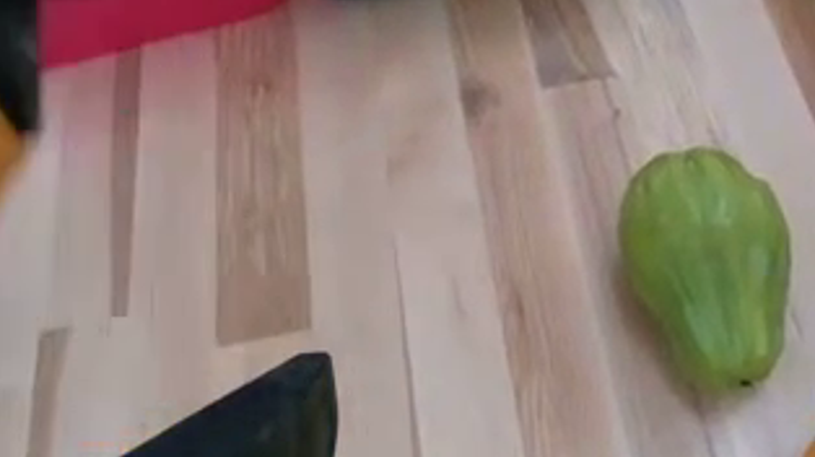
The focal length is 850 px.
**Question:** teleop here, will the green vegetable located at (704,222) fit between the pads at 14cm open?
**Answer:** Yes

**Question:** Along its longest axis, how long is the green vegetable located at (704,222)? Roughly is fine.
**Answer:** Somewhere around 10cm.

